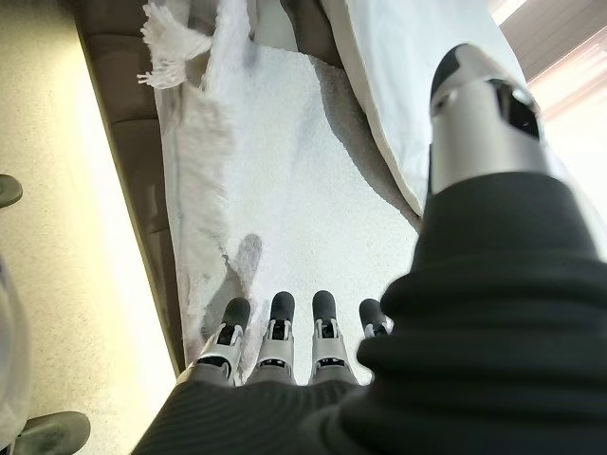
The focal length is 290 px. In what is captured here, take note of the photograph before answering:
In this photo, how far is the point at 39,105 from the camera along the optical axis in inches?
23.49

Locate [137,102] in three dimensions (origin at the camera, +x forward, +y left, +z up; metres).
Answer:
(0.500, 0.269, 0.216)

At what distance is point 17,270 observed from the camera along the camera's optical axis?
0.47 metres

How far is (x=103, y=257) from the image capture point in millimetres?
542

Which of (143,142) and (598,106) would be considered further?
(598,106)

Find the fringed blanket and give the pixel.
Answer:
(285, 190)

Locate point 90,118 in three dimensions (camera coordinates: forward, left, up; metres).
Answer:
(0.638, 0.445, 0.239)

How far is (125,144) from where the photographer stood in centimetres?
46.8

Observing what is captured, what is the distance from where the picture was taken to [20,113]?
57.2cm

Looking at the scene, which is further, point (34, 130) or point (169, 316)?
point (34, 130)

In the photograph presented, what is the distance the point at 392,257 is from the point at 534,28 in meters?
2.89

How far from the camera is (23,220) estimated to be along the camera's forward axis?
19.84 inches

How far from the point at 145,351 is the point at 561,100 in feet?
10.42

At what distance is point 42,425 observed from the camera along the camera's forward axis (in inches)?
15.27

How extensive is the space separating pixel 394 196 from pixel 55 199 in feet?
1.96

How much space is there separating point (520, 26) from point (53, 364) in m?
3.13

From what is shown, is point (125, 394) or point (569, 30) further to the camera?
point (569, 30)

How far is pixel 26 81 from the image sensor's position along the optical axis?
0.60 meters
